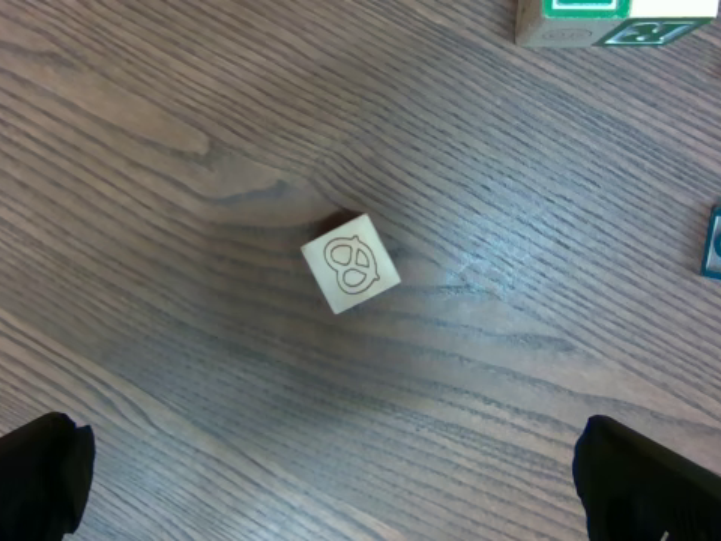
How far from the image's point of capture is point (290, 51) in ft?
0.695

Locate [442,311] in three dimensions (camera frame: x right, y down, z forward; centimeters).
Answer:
(3.6, 1.9, 22.4)

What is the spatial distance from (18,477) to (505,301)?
19.3cm

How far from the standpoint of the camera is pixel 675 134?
0.217 meters

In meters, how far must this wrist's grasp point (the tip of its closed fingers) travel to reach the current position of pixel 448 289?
0.140

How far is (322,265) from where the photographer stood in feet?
0.628

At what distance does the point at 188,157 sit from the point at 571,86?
6.67 inches

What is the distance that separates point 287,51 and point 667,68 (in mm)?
160

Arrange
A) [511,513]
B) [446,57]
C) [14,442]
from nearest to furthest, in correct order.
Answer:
[14,442] → [446,57] → [511,513]

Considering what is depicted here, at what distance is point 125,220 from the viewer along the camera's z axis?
0.219 metres

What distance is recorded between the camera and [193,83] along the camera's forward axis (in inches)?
8.38

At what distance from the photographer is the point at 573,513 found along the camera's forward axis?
23.4cm

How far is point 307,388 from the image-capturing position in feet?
0.746

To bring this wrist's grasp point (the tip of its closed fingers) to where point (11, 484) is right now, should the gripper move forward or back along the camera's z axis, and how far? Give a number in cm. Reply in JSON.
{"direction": "back", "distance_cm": 2.5}

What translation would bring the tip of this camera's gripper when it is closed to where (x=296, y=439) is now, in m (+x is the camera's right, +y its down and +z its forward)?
(-0.021, 0.046, 0.135)

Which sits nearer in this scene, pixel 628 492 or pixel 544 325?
pixel 628 492

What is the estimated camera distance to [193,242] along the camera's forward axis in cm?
22.0

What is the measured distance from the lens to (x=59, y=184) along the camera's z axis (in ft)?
0.711

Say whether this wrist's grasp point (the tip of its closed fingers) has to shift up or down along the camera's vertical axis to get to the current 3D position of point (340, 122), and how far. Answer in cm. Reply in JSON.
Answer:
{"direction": "up", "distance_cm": 9.9}

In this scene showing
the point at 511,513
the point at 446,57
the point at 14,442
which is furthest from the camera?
the point at 511,513

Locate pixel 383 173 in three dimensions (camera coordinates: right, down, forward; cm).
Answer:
(1.0, -4.3, 21.8)

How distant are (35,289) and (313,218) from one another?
14.0 cm

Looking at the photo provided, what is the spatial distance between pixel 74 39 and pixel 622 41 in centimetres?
23.6

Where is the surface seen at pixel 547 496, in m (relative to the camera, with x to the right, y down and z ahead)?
(0.086, 0.105, 0.233)

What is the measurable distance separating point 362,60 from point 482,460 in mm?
188

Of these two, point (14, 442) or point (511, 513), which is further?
point (511, 513)

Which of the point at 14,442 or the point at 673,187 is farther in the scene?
the point at 673,187
